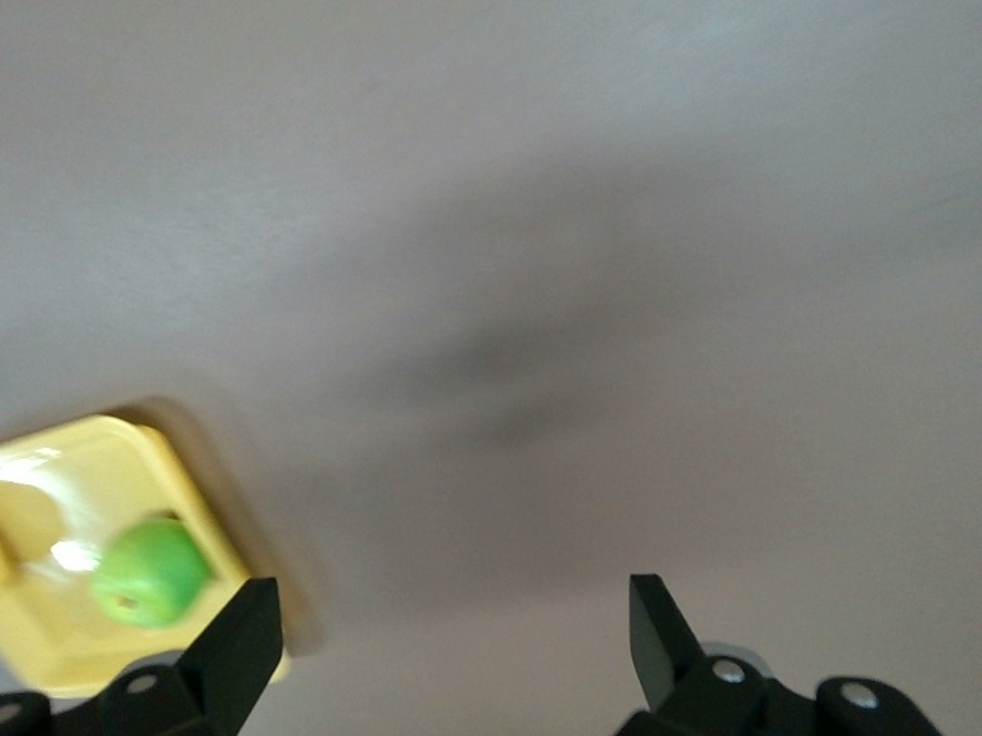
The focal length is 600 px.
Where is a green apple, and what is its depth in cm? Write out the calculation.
Position in the image: (151, 574)
Edges: (121, 535), (176, 621)
Apparent size = √((176 - 121)² + (621 - 535)²) = 102 px
True size ≈ 7.7 cm
Depth = focal length · true size / apparent size = 600 · 7.7 / 102 = 45.3 cm
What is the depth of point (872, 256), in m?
0.294
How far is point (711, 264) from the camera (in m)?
0.313
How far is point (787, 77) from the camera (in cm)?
27.2
